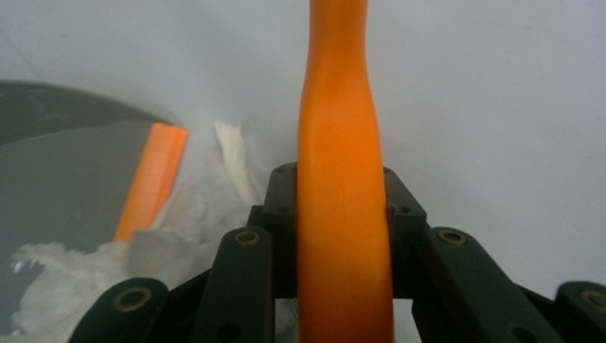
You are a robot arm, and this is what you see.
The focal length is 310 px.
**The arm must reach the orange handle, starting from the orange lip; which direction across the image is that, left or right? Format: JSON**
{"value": "right"}

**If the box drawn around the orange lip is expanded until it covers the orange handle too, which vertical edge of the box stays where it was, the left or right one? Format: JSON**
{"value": "left"}

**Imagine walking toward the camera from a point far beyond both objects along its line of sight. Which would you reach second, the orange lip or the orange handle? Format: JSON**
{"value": "the orange handle"}

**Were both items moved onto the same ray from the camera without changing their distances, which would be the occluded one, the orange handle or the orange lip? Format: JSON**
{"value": "the orange lip"}

